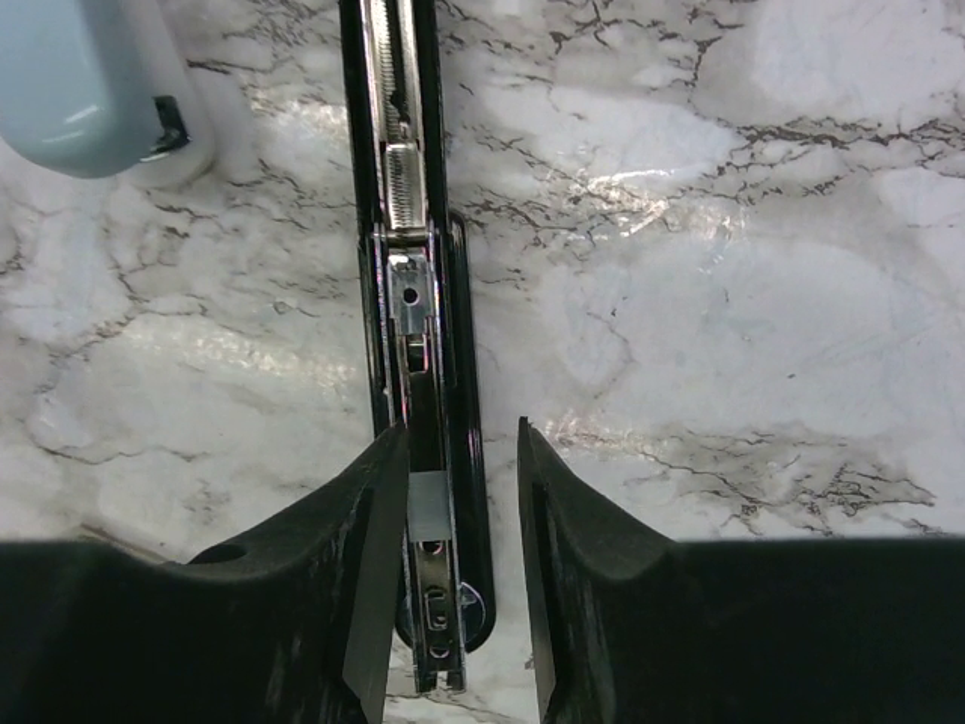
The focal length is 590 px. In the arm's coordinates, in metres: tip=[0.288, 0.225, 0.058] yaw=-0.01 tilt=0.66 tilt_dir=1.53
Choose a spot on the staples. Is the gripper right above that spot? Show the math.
Staples: at (430, 506)
Where the gripper would land: (463, 418)
Error right in the picture ≈ -0.010 m
Error up in the picture ≈ -0.023 m
Picture right, in the arm's axes = (cos(yaw), sin(yaw)) = (cos(-0.01), sin(-0.01)) = (1.000, -0.010)
Picture up, in the arm's axes = (-sin(yaw), cos(yaw)) = (0.010, 1.000)
Move = error right × picture right + error up × picture up = -0.010 × (1.000, -0.010) + (-0.023) × (0.010, 1.000) = (-0.010, -0.023) m
Target = tip + move = (0.288, 0.225) + (-0.010, -0.023) = (0.278, 0.202) m
Distance to move = √((-0.010)² + (-0.023)²) = 0.025 m
Lined up (within 0.02 m)? 0.025 ≥ 0.02, so no
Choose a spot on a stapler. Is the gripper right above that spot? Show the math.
Stapler: at (76, 77)
Where the gripper would land: (463, 418)
Error right in the picture ≈ -0.077 m
Error up in the picture ≈ 0.083 m
Picture right, in the arm's axes = (cos(yaw), sin(yaw)) = (cos(-0.01), sin(-0.01)) = (1.000, -0.010)
Picture up, in the arm's axes = (-sin(yaw), cos(yaw)) = (0.010, 1.000)
Move = error right × picture right + error up × picture up = -0.077 × (1.000, -0.010) + 0.083 × (0.010, 1.000) = (-0.076, 0.084) m
Target = tip + move = (0.288, 0.225) + (-0.076, 0.084) = (0.212, 0.309) m
Distance to move = √((-0.076)² + 0.084²) = 0.113 m
Lined up (within 0.02 m)? 0.113 ≥ 0.02, so no
